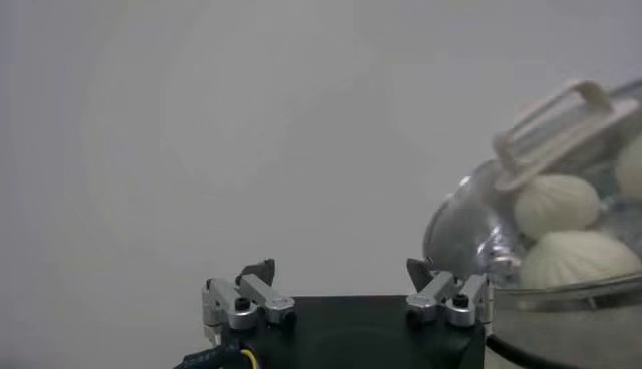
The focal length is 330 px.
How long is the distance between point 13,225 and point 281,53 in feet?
1.881

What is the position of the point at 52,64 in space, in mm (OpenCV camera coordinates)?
(-462, -209, 555)

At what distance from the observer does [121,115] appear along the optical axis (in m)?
0.566

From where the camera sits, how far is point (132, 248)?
0.594 meters

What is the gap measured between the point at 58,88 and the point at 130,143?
0.151 meters

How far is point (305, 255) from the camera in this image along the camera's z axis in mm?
592

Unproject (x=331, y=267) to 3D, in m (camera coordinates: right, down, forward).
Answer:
(0.013, 0.143, 0.595)

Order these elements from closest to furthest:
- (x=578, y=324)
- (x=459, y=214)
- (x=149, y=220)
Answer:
(x=578, y=324)
(x=459, y=214)
(x=149, y=220)

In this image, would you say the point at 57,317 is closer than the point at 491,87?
No

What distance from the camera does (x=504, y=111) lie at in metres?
0.559

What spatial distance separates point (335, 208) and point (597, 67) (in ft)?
1.639

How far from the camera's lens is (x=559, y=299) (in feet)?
0.587

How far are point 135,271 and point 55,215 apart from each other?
175 mm

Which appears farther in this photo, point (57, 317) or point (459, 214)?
point (57, 317)

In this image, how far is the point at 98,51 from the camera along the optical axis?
0.553m

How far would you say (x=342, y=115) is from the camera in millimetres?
562

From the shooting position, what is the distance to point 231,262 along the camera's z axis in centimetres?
59.4
